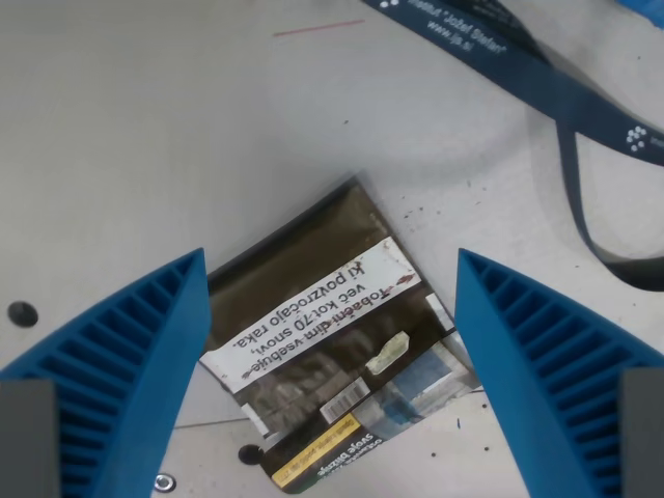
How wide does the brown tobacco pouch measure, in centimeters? approximately 14.2 cm
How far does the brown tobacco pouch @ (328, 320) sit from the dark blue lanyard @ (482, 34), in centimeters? approximately 18.0 cm
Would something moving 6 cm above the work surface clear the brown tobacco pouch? yep
